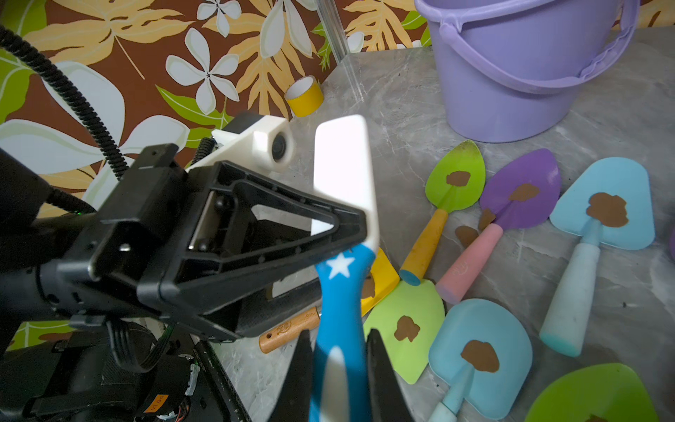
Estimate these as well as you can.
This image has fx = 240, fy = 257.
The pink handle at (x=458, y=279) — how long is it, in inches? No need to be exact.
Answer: 4 inches
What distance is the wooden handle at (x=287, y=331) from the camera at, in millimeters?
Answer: 295 millimeters
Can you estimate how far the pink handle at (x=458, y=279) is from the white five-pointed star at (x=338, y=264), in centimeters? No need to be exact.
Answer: 19 centimeters
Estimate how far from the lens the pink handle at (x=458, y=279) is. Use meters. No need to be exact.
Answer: 0.24 meters
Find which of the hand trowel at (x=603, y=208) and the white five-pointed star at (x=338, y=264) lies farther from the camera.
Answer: the hand trowel
